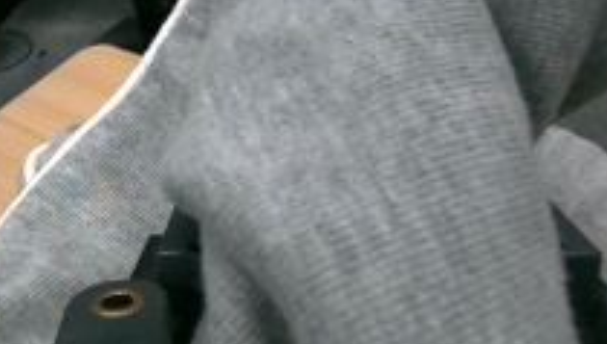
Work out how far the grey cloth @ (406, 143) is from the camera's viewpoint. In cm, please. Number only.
6.1
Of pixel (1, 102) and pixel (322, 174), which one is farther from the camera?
pixel (1, 102)
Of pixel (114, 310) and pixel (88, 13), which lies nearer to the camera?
pixel (114, 310)
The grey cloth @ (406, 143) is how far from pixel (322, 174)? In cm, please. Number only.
0.9
